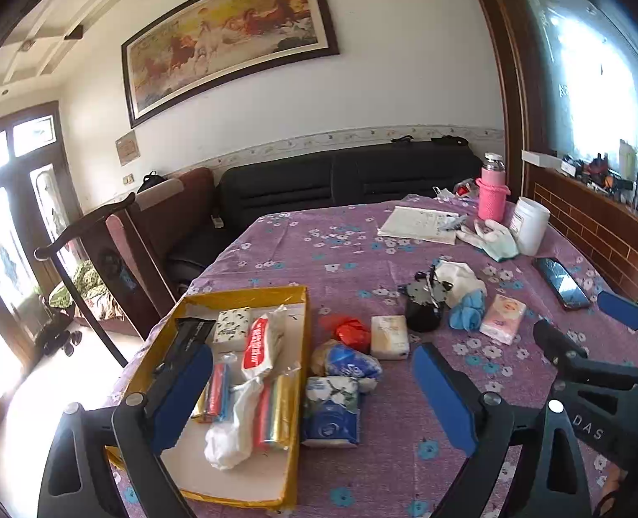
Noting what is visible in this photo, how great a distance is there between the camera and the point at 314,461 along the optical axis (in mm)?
195

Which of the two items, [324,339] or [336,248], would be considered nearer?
[324,339]

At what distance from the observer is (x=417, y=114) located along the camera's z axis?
1.506 m

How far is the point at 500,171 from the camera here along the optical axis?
0.516 m

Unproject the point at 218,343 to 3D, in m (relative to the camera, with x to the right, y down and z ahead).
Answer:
(-0.144, 0.120, 0.333)

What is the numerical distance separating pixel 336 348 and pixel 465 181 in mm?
1418

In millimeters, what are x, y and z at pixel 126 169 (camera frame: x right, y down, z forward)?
(-1904, -918, 1925)

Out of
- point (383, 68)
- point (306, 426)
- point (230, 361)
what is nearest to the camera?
point (306, 426)

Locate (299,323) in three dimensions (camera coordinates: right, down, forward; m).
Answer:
(-0.029, 0.098, 0.382)

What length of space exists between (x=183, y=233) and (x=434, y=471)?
1703 millimetres

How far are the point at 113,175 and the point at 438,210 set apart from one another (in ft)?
9.569

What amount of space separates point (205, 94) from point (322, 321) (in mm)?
2062

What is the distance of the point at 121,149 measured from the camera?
5.977 ft

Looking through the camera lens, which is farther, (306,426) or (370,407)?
(370,407)

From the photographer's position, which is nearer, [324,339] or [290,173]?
[324,339]

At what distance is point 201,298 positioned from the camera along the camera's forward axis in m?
0.419

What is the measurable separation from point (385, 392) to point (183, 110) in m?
2.289

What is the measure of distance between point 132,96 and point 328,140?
190.4 cm

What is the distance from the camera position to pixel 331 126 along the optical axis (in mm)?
1640

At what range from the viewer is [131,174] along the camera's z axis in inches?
76.79

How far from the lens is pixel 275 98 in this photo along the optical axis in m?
1.575

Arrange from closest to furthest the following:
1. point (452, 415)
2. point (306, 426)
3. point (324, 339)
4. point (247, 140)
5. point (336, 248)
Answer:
point (452, 415) < point (306, 426) < point (324, 339) < point (336, 248) < point (247, 140)

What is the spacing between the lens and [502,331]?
266 mm
